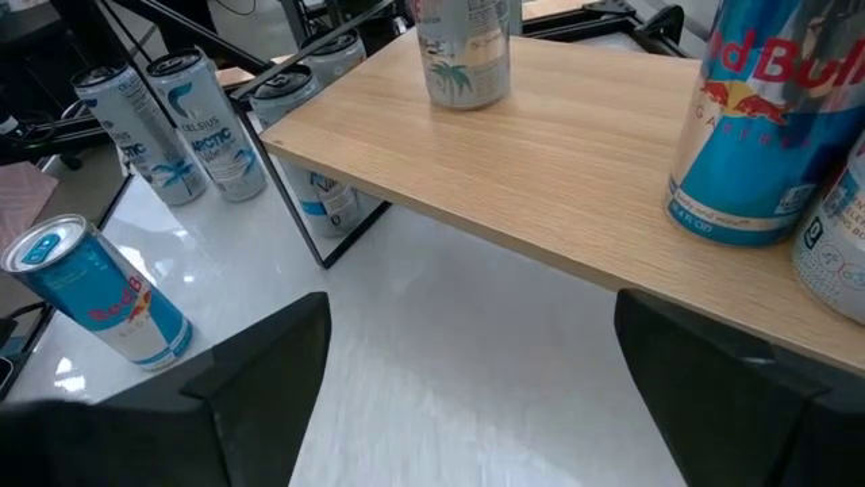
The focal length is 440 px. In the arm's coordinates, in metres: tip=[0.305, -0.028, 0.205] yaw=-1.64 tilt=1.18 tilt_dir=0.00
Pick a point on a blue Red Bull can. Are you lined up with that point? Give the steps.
Blue Red Bull can: at (764, 129)
Spot straight below the gripper: below the image
Error right in the image ~ 0.103 m
Error up in the image ~ 0.069 m
Image right, in the arm's axes = (cos(yaw), sin(yaw)) = (cos(-1.64), sin(-1.64)) = (-0.069, -0.998)
Image up, in the arm's axes = (-sin(yaw), cos(yaw)) = (0.998, -0.069)
Move = error right * image right + error up * image up = 0.103 * (-0.069, -0.998) + 0.069 * (0.998, -0.069) = (0.062, -0.108) m
New position = tip + move = (0.305, -0.028) + (0.062, -0.108) = (0.367, -0.136) m
Length of the move = sqrt(0.062**2 + (-0.108)**2) = 0.125 m
Lined up (within 0.02 m)? 0.125 >= 0.02, so no
